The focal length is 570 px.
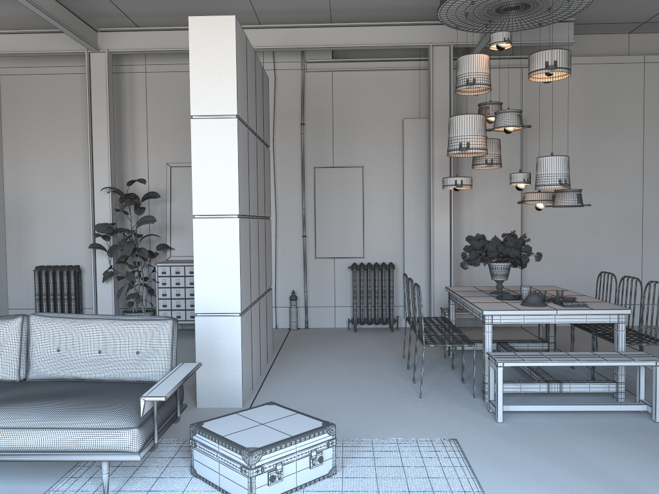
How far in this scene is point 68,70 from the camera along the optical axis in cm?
834

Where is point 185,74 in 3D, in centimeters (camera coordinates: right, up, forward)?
(-210, 251, 829)

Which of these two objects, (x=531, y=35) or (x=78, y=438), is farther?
(x=531, y=35)

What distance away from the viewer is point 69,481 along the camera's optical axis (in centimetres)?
344

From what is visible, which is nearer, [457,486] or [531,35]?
[457,486]

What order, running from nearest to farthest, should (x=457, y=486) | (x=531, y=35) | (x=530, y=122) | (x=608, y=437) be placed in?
(x=457, y=486) → (x=608, y=437) → (x=531, y=35) → (x=530, y=122)

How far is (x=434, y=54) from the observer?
757cm

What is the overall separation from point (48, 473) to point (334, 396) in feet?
7.71

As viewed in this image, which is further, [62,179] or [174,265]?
[62,179]

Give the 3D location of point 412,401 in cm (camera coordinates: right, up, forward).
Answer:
(71, -133, 490)

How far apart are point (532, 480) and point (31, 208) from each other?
7.80 metres

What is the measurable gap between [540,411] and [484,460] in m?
1.16

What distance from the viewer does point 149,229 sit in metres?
8.40

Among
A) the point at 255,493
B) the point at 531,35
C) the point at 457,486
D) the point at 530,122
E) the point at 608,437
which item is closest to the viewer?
the point at 255,493

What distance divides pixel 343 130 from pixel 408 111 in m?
0.97

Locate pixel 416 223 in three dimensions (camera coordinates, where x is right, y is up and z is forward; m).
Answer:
(1.24, 0.33, 8.12)

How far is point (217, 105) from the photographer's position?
4.69 metres

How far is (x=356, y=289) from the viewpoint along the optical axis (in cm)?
802

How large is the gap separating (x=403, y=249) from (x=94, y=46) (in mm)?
5012

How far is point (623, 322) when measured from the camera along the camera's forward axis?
4.80 meters

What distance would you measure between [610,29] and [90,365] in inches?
327

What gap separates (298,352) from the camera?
6796mm

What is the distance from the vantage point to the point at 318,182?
27.2 ft
